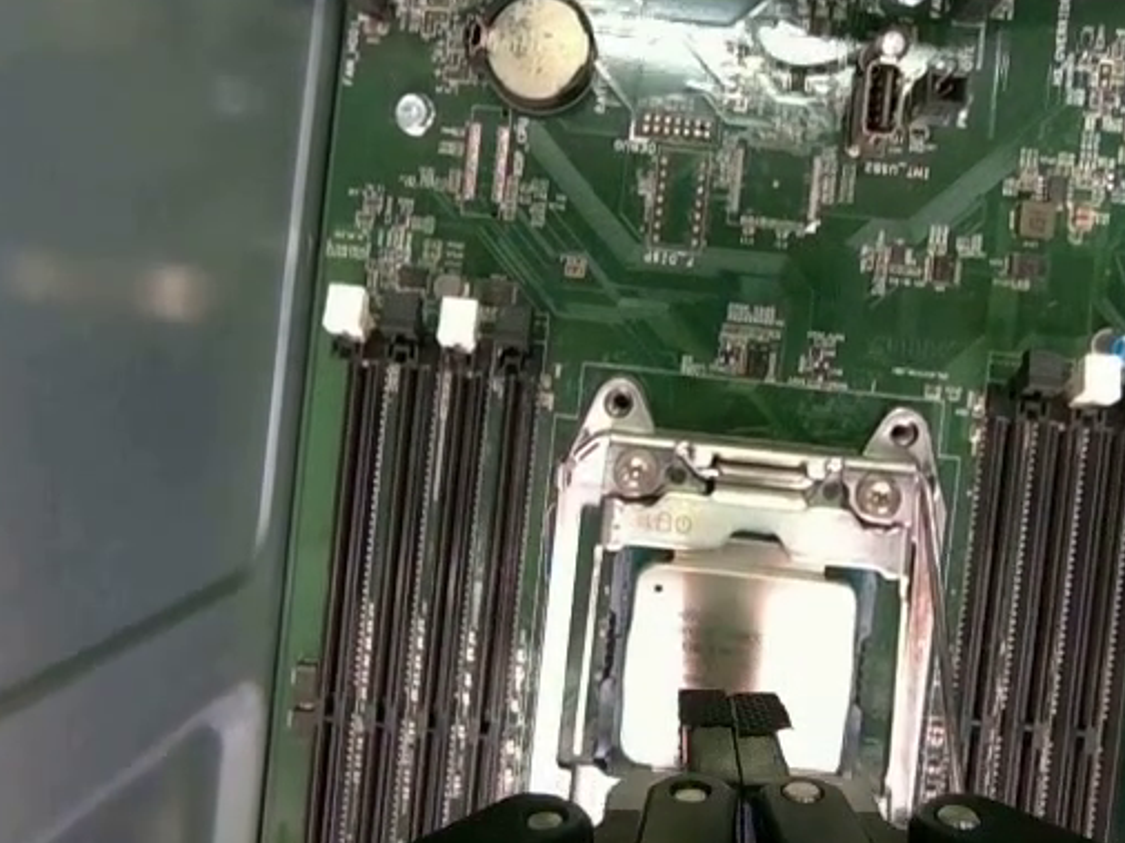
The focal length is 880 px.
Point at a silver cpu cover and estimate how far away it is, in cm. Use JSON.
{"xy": [717, 563], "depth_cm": 16.6}
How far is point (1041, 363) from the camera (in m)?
0.154
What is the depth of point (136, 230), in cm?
12.1
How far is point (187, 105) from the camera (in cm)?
13.0
